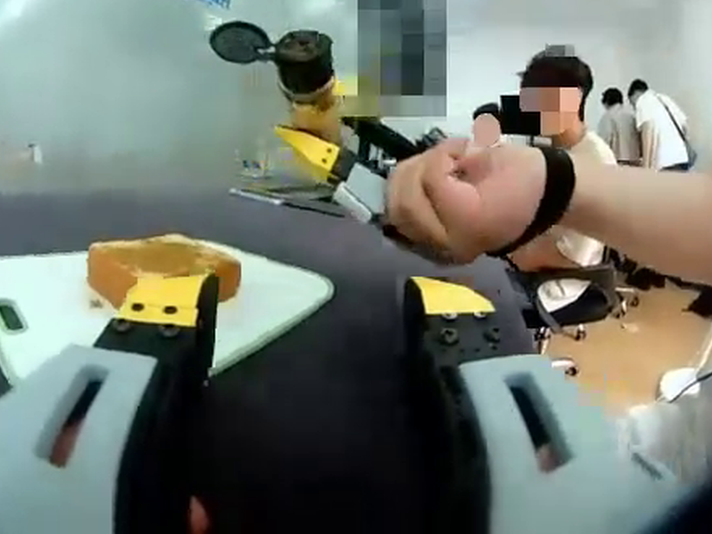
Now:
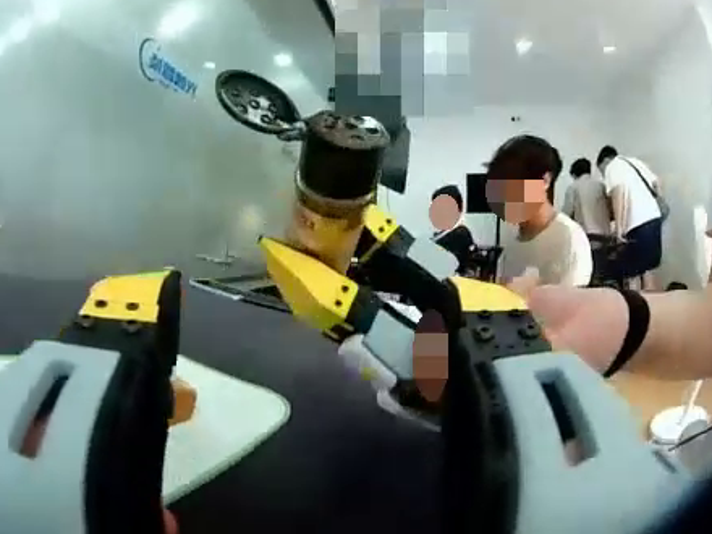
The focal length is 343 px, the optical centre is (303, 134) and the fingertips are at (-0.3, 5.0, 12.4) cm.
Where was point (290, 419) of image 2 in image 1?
[334, 295]
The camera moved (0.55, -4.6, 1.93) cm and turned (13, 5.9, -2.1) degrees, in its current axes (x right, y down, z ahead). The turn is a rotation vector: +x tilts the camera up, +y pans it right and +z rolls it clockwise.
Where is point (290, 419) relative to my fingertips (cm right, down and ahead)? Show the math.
Same point in image 1: (334, 295)
Lens distortion: too large to triangulate
Depth ≈ 22.7 cm
Right of the camera ≈ -1.1 cm
Down from the camera ≈ 25.6 cm
From the fingertips = (right, down, depth) - fingertips = (-1.1, 25.6, 22.7) - (-0.3, 5.0, 12.4) = (-0.8, 20.6, 10.3) cm
Between the fingers? no
